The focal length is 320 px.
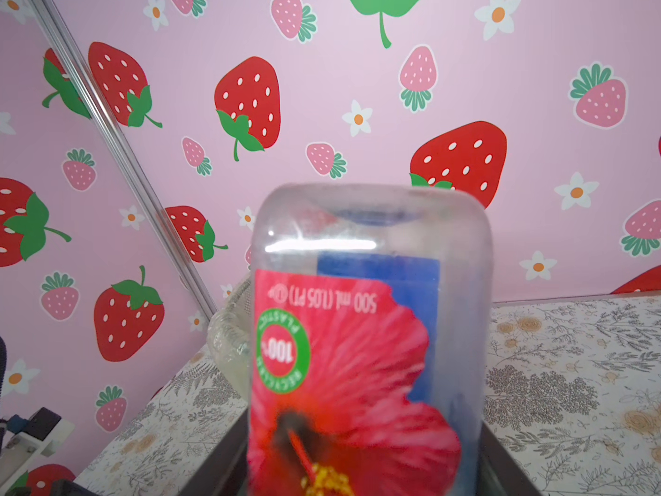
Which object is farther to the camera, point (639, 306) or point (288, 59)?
point (288, 59)

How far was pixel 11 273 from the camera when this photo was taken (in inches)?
27.35

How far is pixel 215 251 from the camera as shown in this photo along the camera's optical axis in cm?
95.5

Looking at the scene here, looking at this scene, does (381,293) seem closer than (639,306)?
Yes

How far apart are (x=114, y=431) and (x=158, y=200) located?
55.5cm

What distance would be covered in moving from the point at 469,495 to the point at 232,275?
96.0cm

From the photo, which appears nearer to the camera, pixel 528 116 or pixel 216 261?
pixel 528 116

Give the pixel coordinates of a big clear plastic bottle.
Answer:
(366,355)

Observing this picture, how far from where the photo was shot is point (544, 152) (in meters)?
0.508

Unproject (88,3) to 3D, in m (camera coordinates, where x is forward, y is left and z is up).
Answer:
(0.763, 0.547, 0.521)

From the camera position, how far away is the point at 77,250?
793 mm

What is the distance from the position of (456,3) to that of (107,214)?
2.942 feet

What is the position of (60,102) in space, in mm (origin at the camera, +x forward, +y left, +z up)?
(799, 633, 322)

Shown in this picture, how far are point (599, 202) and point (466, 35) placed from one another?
349 mm

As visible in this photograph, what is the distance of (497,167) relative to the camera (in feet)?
1.806

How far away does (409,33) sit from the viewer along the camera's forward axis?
520 mm

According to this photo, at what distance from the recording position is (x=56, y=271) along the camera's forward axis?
755mm

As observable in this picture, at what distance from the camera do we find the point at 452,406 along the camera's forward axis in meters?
0.061
